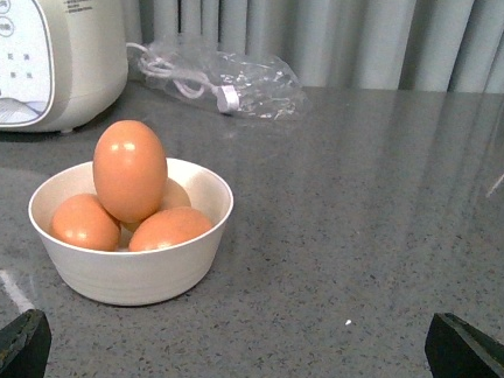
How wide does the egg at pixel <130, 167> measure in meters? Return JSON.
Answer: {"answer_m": 0.042}
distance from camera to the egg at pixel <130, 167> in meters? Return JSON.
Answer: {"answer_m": 0.254}
